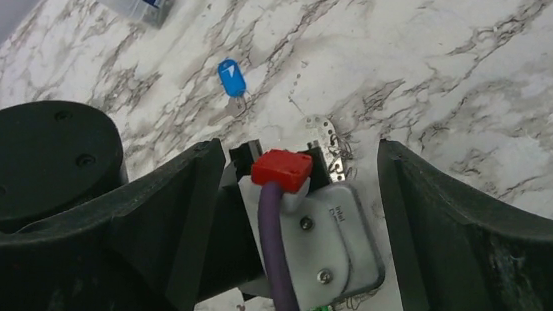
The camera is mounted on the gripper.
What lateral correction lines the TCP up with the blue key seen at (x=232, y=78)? left by 7.8 cm
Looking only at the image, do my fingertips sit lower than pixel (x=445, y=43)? yes
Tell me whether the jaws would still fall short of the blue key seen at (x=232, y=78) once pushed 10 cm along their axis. yes
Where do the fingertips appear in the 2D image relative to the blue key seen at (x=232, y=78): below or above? below
